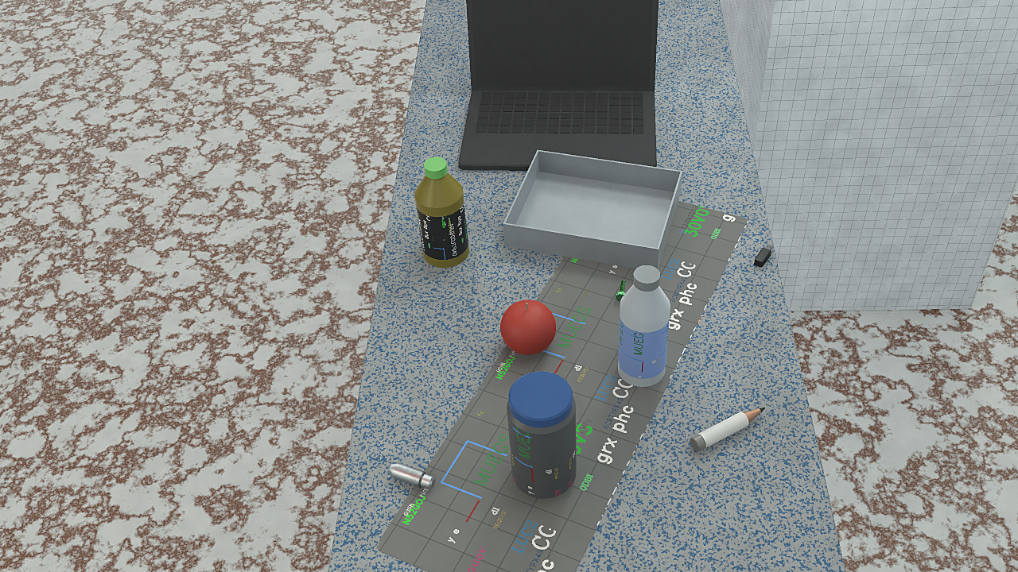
the jar @ (542, 434) camera range ... 1.09 meters
viewer distance to the bottle @ (441, 216) ... 1.39 meters
the marker @ (723, 429) distance from lens ... 1.21 meters
range the jar @ (542, 434) to the bottle @ (441, 216) ... 0.41 meters
depth of point (651, 250) ... 1.40 meters
